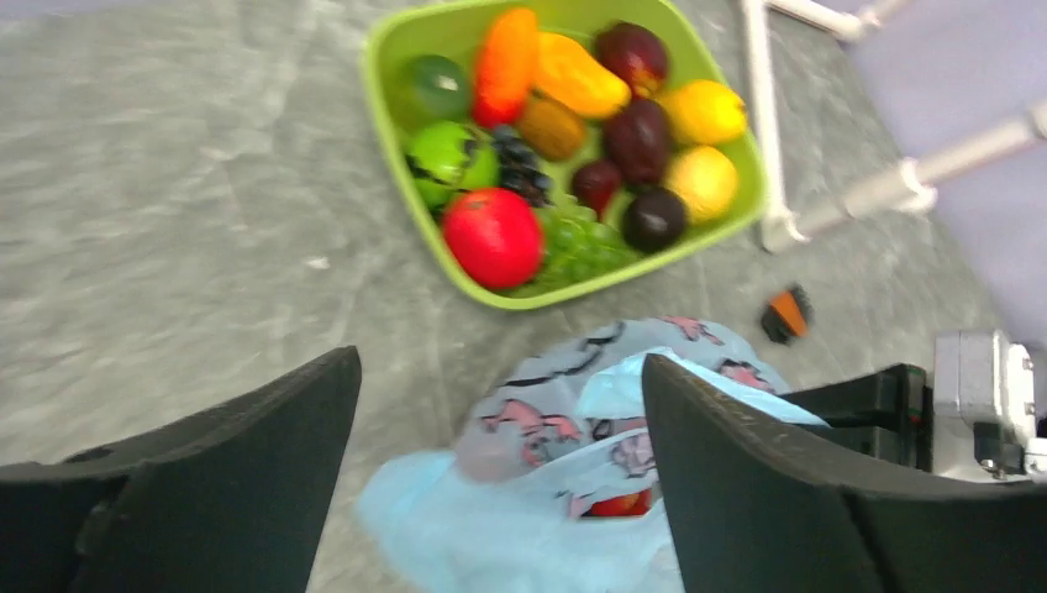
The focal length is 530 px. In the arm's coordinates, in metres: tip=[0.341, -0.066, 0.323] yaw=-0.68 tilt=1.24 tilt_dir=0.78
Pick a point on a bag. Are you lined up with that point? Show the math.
Bag: pixel (532, 457)
Going straight down, the gripper lands at: (400, 441)
Error right in the image: about 0.070 m
Error up in the image: about -0.017 m
Image right, in the arm's axes = (cos(yaw), sin(yaw)) = (cos(-0.68), sin(-0.68)) = (0.778, -0.629)
Image up, in the arm's axes = (-sin(yaw), cos(yaw)) = (0.629, 0.778)
Move = error right * image right + error up * image up = 0.070 * (0.778, -0.629) + (-0.017) * (0.629, 0.778) = (0.044, -0.057) m
Target = tip + move = (0.341, -0.066) + (0.044, -0.057) = (0.385, -0.123) m
Length of the move = sqrt(0.044^2 + (-0.057)^2) = 0.072 m
Lined up (within 0.02 m)? 0.072 >= 0.02, so no
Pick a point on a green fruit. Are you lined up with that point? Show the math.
Green fruit: pixel (452, 159)
Going straight down, the gripper lands at: (400, 441)
Error right in the image: about 0.014 m
Error up in the image: about 0.208 m
Image right, in the arm's axes = (cos(yaw), sin(yaw)) = (cos(-0.68), sin(-0.68)) = (0.778, -0.629)
Image up, in the arm's axes = (-sin(yaw), cos(yaw)) = (0.629, 0.778)
Move = error right * image right + error up * image up = 0.014 * (0.778, -0.629) + 0.208 * (0.629, 0.778) = (0.142, 0.153) m
Target = tip + move = (0.341, -0.066) + (0.142, 0.153) = (0.483, 0.087) m
Length of the move = sqrt(0.142^2 + 0.153^2) = 0.209 m
Lined up (within 0.02 m)? 0.209 >= 0.02, so no
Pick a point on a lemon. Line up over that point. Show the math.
Lemon: pixel (703, 173)
Going straight down, the gripper lands at: (400, 441)
Error right in the image: about 0.261 m
Error up in the image: about 0.256 m
Image right, in the arm's axes = (cos(yaw), sin(yaw)) = (cos(-0.68), sin(-0.68)) = (0.778, -0.629)
Image up, in the arm's axes = (-sin(yaw), cos(yaw)) = (0.629, 0.778)
Move = error right * image right + error up * image up = 0.261 * (0.778, -0.629) + 0.256 * (0.629, 0.778) = (0.364, 0.035) m
Target = tip + move = (0.341, -0.066) + (0.364, 0.035) = (0.705, -0.031) m
Length of the move = sqrt(0.364^2 + 0.035^2) = 0.366 m
Lined up before moving (within 0.02 m)? 0.366 >= 0.02, so no
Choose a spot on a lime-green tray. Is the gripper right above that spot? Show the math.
Lime-green tray: pixel (441, 30)
Going straight down, the gripper lands at: (400, 441)
Error right in the image: about -0.001 m
Error up in the image: about 0.350 m
Image right, in the arm's axes = (cos(yaw), sin(yaw)) = (cos(-0.68), sin(-0.68)) = (0.778, -0.629)
Image up, in the arm's axes = (-sin(yaw), cos(yaw)) = (0.629, 0.778)
Move = error right * image right + error up * image up = -0.001 * (0.778, -0.629) + 0.350 * (0.629, 0.778) = (0.219, 0.273) m
Target = tip + move = (0.341, -0.066) + (0.219, 0.273) = (0.560, 0.207) m
Length of the move = sqrt(0.219^2 + 0.273^2) = 0.350 m
Lined up (within 0.02 m)? 0.350 >= 0.02, so no
